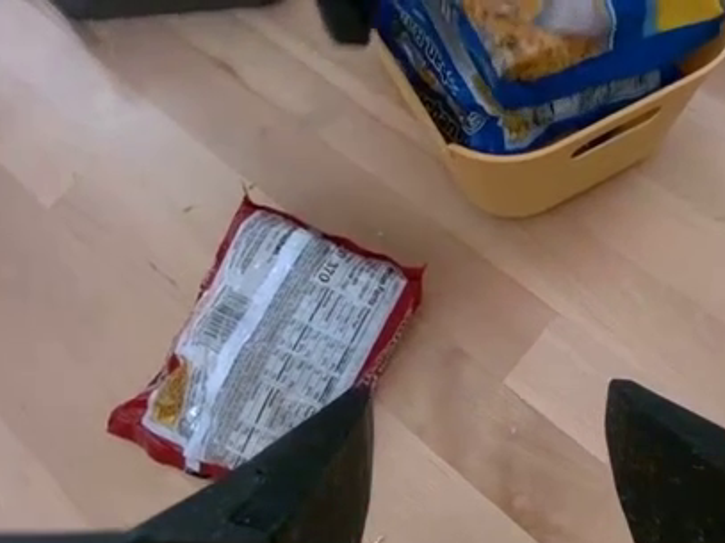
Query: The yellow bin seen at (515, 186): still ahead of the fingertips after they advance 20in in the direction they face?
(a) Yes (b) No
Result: b
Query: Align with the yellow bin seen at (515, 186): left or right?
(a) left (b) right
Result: b
